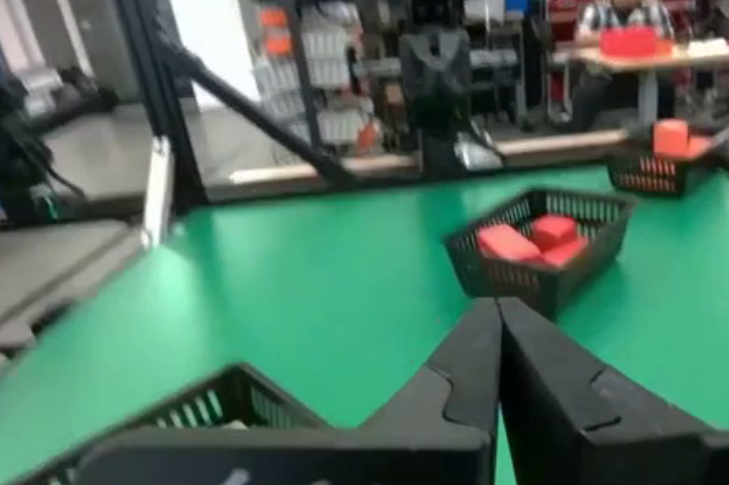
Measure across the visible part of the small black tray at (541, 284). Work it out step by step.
Real size ≈ 14.6 cm
Edge pixels: (445, 242), (613, 259)
Size in pixels = √((613 - 445)² + (259 - 242)²) = 169 px
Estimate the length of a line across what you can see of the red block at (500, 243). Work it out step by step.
Real size ≈ 4.3 cm
Edge pixels: (479, 243), (531, 243)
Size in pixels = 531 - 479 = 52 px
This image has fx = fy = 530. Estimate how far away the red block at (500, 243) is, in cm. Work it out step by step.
Distance from the camera = focal length × real size / size in pixels = 530 × 4.3 / 52 = 43.8 cm
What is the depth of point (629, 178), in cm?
62.4
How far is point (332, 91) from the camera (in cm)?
294.1
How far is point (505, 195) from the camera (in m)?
0.676
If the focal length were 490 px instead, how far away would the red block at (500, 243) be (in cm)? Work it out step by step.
Distance from the camera = focal length × real size / size in pixels = 490 × 4.3 / 52 = 40.5 cm
